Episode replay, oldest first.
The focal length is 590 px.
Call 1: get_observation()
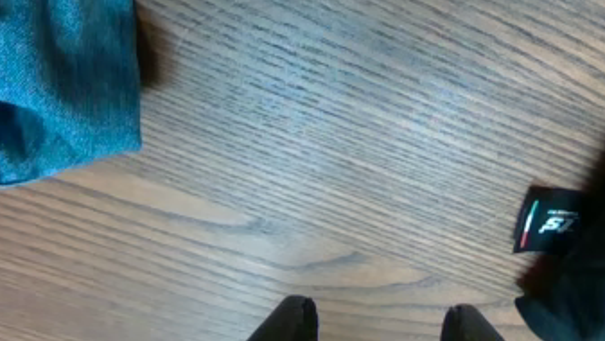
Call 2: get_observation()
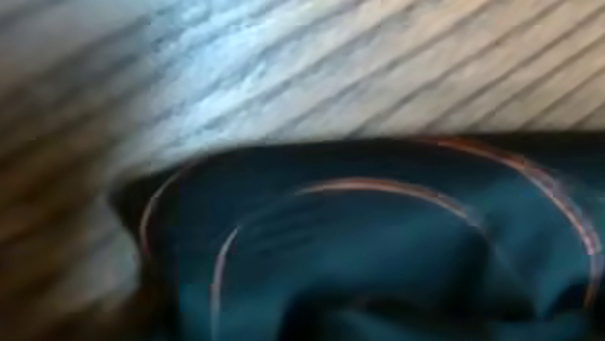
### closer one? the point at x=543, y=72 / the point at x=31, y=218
The point at x=31, y=218 sits closer.

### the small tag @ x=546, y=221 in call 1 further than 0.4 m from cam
nope

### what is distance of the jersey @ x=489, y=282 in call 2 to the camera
It's roughly 0.111 m from the lens.

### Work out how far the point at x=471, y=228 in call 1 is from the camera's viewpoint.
Close to 0.204 m.

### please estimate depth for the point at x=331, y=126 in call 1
Approximately 0.185 m.

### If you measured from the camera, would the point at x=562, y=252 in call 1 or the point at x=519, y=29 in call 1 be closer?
The point at x=519, y=29 in call 1 sits closer.

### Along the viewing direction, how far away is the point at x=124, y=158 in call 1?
Around 0.211 m.

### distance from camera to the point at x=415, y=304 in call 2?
The point at x=415, y=304 in call 2 sits about 0.108 m away.

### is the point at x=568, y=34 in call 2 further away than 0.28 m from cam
nope

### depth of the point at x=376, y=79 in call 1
That's 0.170 m.

